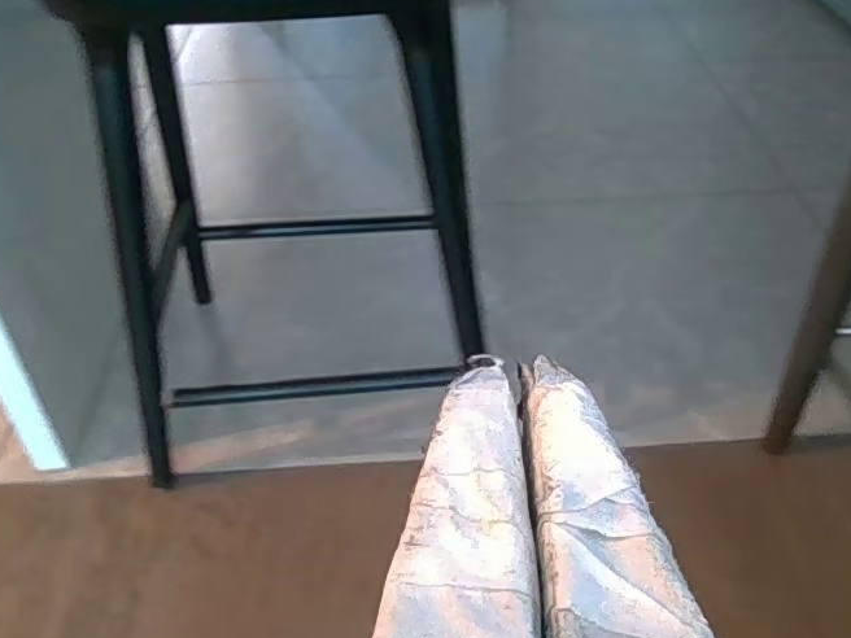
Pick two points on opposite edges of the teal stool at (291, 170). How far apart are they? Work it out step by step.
Actual size ~ 34.1 cm
Endpoints: (111, 217), (460, 126)
Size in the image = sqrt((460 - 111)**2 + (217 - 126)**2) = 361 px
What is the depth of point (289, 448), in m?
1.054
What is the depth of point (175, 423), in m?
1.089
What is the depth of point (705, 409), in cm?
109.0
